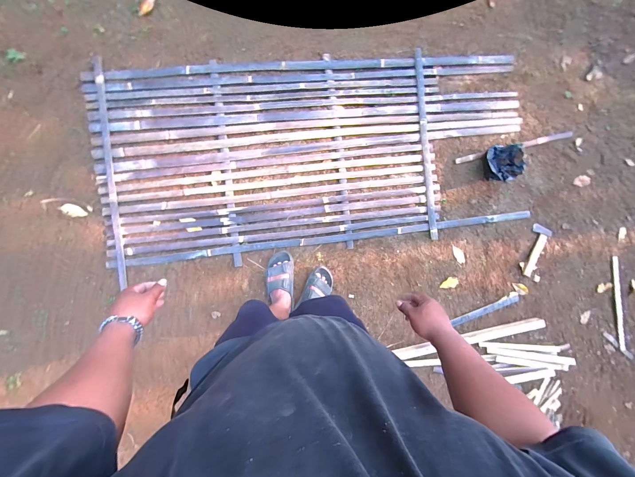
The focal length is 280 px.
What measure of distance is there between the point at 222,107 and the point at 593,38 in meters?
1.88

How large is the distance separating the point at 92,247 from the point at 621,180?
2583mm

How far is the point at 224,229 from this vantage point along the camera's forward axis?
120.8cm

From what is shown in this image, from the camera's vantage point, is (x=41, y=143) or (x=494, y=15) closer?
(x=41, y=143)

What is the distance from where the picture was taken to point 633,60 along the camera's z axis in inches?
56.43

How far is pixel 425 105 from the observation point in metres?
1.32

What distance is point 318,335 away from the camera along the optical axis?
30.9 cm

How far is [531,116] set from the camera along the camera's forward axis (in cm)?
139.0

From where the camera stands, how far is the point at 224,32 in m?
1.19

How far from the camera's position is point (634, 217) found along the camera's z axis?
1465mm

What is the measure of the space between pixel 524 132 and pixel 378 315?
1165 mm

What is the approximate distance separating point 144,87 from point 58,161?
1.479 feet

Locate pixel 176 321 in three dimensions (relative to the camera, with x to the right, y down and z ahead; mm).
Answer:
(-610, 358, 1201)

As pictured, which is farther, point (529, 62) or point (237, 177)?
point (529, 62)

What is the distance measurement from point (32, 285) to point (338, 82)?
5.007 ft

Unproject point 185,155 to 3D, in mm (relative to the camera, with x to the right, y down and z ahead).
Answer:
(-555, -350, 1168)

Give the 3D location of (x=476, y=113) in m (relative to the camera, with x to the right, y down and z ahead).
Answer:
(0.783, -0.615, 1.362)

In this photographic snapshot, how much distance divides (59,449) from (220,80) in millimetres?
1295

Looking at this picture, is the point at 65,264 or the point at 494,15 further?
the point at 494,15

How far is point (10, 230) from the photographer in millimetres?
1109

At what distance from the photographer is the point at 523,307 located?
1366 millimetres
